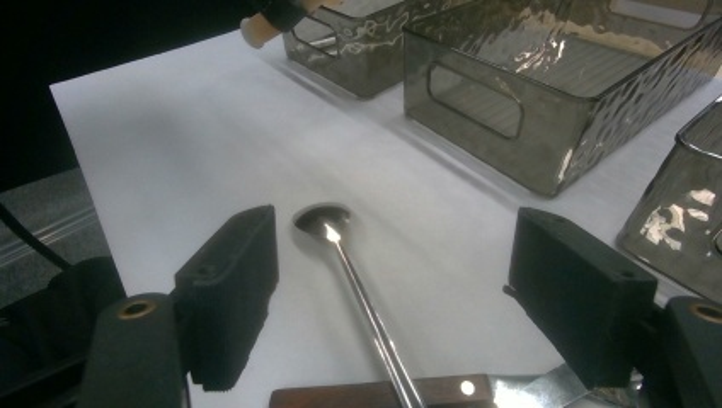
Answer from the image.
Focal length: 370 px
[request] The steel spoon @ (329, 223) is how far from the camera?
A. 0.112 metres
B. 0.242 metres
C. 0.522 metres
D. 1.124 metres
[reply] B. 0.242 metres
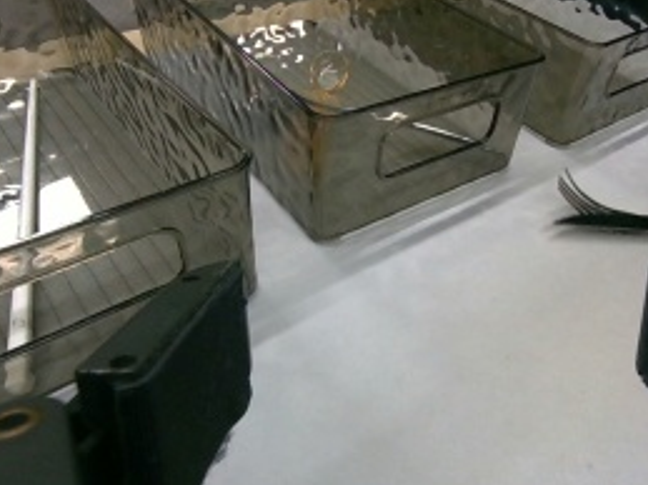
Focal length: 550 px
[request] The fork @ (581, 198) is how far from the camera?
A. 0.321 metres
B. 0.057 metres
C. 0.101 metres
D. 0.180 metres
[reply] A. 0.321 metres
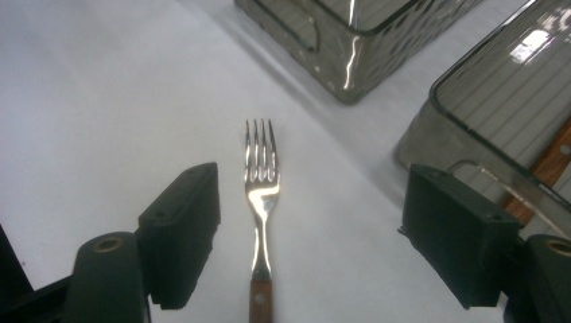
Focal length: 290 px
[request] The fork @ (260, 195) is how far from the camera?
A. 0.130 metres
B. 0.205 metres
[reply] B. 0.205 metres
